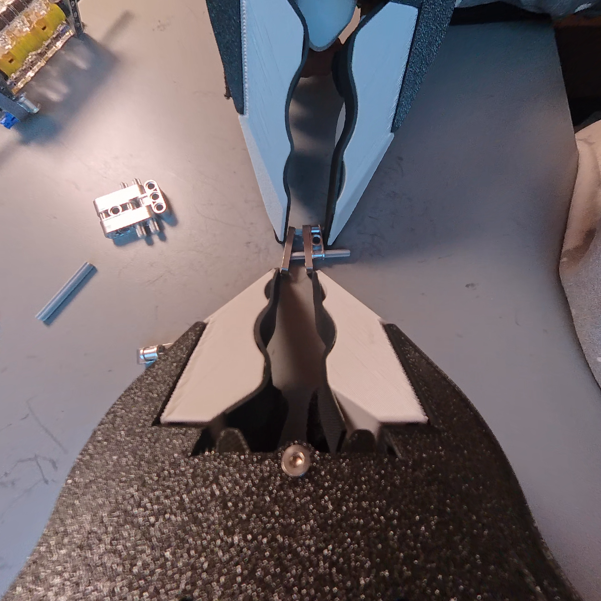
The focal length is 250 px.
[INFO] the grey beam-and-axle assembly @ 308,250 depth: 15.1 cm
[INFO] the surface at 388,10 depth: 9.8 cm
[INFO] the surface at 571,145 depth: 18.6 cm
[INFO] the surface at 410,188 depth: 17.3 cm
